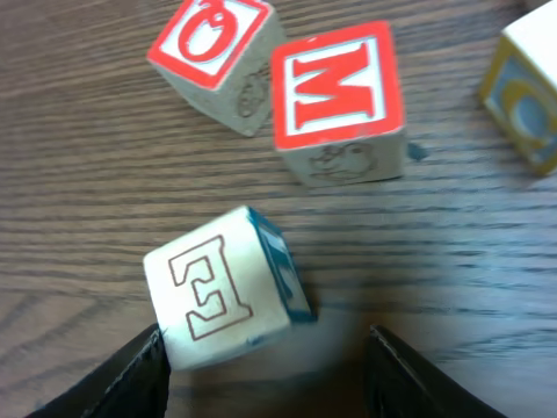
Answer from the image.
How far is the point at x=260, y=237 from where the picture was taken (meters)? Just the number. 0.088
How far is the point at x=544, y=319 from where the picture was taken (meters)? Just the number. 0.093
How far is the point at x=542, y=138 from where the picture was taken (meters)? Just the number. 0.091
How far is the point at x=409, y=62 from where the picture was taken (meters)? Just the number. 0.121
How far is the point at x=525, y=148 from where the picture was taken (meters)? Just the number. 0.100
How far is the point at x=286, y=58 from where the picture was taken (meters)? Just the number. 0.098
